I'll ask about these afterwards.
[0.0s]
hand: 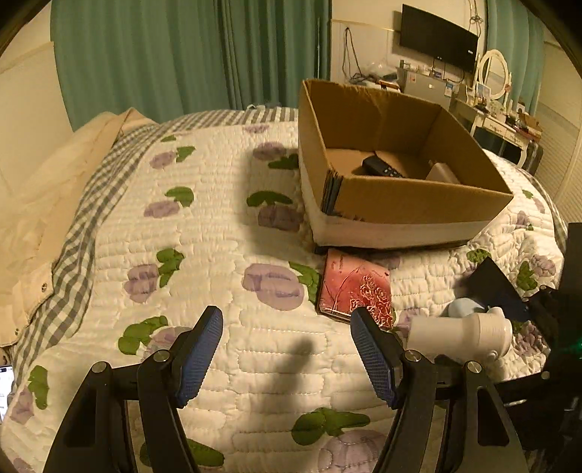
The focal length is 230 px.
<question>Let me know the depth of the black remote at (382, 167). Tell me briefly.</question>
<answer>27.7 cm, roughly.</answer>
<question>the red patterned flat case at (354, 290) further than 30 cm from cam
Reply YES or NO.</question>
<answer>NO</answer>
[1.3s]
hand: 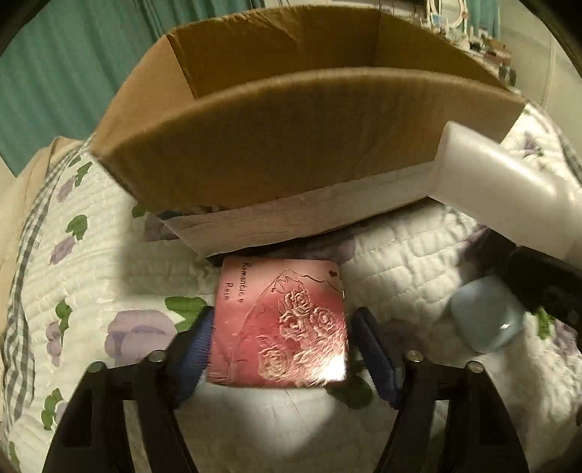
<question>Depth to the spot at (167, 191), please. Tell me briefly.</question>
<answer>6.4 cm from the camera.</answer>
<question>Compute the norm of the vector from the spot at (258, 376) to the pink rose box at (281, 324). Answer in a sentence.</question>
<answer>I get 2.7 cm.</answer>
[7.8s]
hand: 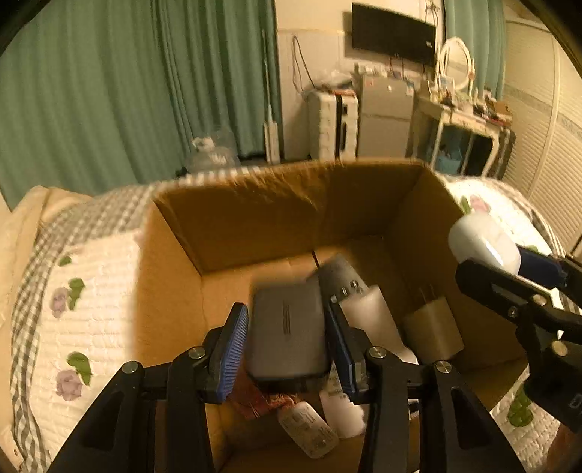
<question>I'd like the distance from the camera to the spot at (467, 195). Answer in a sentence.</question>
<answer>Its depth is about 29.4 cm.</answer>
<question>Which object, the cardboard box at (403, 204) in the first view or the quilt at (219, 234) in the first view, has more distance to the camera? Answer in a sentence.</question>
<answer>My answer is the quilt.</answer>
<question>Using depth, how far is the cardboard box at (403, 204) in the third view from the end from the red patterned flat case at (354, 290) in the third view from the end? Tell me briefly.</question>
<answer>Estimated: 7.9 cm.</answer>
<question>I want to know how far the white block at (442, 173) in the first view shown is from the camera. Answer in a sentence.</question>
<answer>It's roughly 24.8 cm from the lens.</answer>
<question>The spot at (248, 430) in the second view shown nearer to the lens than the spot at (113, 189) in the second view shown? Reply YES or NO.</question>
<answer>YES</answer>
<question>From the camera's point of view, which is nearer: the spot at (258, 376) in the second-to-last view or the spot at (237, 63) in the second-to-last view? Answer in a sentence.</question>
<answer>The spot at (258, 376) in the second-to-last view is closer to the camera.</answer>
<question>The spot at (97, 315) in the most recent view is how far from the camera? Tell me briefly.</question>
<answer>17.2 cm.</answer>
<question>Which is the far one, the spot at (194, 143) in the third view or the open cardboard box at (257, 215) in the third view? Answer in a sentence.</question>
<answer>The spot at (194, 143) in the third view is the more distant one.</answer>
